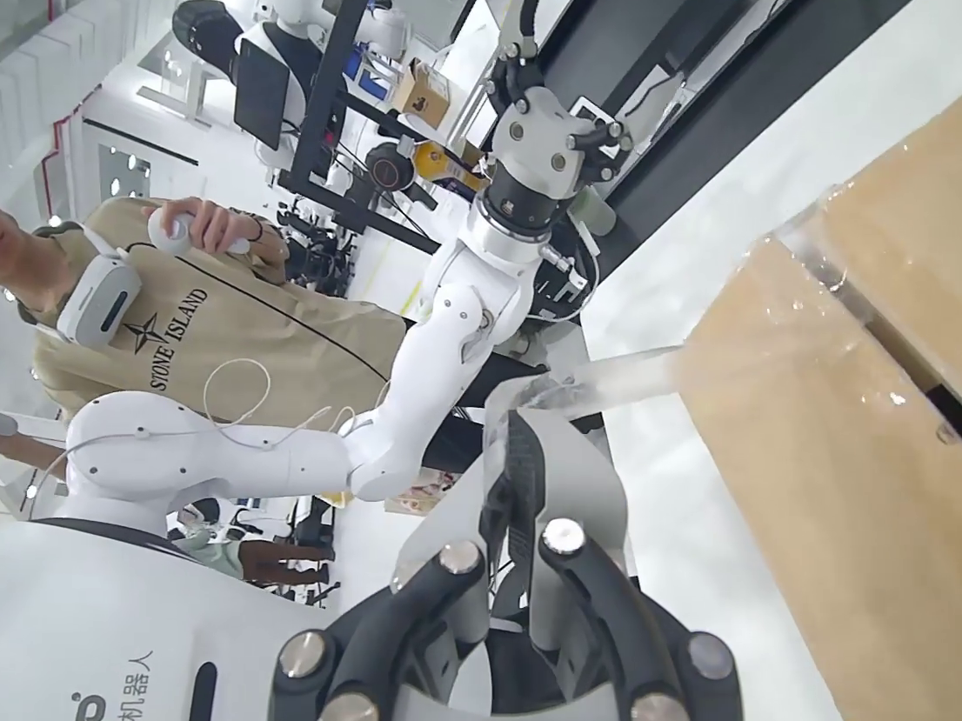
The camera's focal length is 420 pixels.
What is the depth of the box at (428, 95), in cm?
166.4
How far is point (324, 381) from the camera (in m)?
0.847
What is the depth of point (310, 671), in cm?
6.4
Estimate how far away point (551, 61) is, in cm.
76.2
